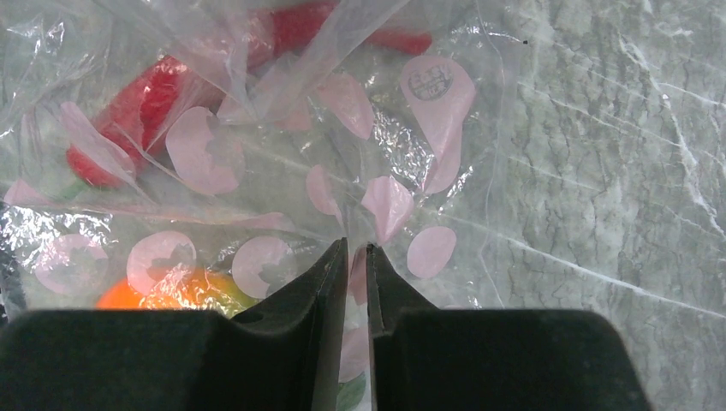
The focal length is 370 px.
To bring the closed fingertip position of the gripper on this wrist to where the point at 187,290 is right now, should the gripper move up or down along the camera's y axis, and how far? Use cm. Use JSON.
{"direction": "down", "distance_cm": 2.2}

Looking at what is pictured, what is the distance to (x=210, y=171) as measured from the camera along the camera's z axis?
0.174m

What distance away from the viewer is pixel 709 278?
213mm

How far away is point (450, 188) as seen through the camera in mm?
190

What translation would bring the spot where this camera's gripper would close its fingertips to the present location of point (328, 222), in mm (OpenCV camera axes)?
(-14, -10, 33)

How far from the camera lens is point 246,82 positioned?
0.551ft

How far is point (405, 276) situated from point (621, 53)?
6.12 inches

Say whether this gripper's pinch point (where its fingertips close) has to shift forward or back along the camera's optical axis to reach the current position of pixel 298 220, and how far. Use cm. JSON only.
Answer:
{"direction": "forward", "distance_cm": 3.2}

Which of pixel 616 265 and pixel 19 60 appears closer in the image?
pixel 19 60

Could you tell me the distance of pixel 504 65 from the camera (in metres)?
0.179

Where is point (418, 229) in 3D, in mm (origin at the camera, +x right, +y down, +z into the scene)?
(25, 13, 191)

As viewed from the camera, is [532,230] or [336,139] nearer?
[336,139]

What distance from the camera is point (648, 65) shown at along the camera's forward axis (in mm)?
184

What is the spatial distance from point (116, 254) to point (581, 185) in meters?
0.239

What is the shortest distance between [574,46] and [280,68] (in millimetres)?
142

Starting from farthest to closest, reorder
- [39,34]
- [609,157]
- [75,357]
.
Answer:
[609,157]
[39,34]
[75,357]

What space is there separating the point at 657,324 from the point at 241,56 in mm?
271

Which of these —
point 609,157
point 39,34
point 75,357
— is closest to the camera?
point 75,357

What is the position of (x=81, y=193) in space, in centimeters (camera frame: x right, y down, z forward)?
(-13.6, -0.5, 17.4)

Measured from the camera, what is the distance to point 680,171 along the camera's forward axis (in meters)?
0.198

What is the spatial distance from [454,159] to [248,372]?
160 mm

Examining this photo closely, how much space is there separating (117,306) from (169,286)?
0.093 ft

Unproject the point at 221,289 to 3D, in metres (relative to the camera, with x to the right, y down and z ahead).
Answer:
(-0.070, 0.040, 0.174)

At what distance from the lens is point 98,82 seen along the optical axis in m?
0.168

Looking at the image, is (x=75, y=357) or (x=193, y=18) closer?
(x=75, y=357)

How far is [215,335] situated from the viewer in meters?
0.033

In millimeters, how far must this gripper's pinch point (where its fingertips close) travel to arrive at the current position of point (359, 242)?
35
